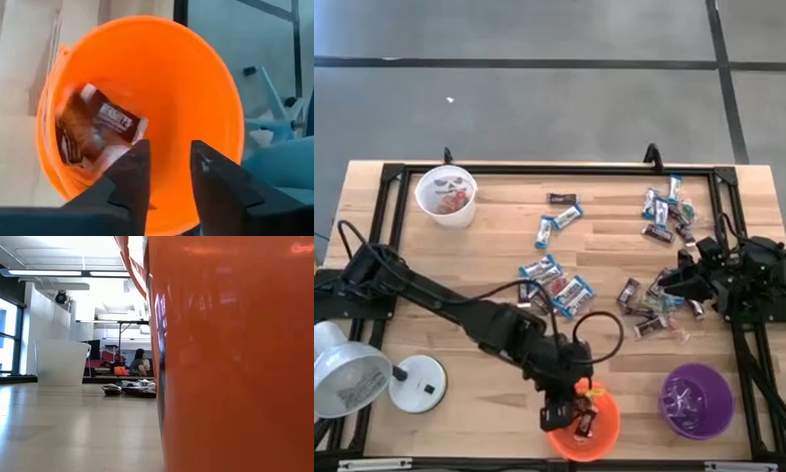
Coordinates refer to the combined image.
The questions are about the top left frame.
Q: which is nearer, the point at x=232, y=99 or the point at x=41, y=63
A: The point at x=232, y=99.
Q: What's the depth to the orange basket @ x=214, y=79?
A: 21.7 cm.
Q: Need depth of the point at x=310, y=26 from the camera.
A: 208.5 cm.
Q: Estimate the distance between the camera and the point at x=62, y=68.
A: 15.3 cm.
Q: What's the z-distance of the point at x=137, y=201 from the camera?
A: 6.7 cm.
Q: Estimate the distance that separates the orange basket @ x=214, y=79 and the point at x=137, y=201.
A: 16.6 cm.
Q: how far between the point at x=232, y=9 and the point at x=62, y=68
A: 169.4 cm.
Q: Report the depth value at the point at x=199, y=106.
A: 23.1 cm.
